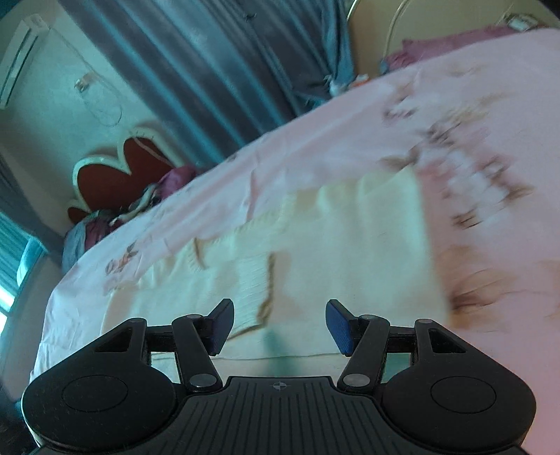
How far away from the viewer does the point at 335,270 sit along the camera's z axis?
20.6 cm

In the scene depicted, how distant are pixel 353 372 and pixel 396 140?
0.286 meters

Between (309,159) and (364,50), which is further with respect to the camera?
(364,50)

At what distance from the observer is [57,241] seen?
5.659ft

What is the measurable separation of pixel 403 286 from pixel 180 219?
1.237ft

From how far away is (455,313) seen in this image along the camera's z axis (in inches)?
5.53

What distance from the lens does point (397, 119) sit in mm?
292

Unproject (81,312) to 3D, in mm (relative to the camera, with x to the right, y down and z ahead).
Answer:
(-457, 166, 466)

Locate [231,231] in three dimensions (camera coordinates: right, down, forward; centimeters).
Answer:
(-5.9, -1.3, 32.8)

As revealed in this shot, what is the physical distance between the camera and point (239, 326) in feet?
0.731

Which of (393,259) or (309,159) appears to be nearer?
(393,259)

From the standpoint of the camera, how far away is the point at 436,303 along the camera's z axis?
0.145 metres

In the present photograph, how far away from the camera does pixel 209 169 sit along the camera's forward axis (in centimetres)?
163.1

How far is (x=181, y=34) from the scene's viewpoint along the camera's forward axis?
1009mm

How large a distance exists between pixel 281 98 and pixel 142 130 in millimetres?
919

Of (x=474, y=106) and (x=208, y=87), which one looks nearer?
(x=474, y=106)

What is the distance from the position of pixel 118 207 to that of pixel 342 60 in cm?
190.4

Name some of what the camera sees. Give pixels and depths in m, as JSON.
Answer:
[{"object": "ribbed cuff", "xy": [253, 290], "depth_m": 0.241}]
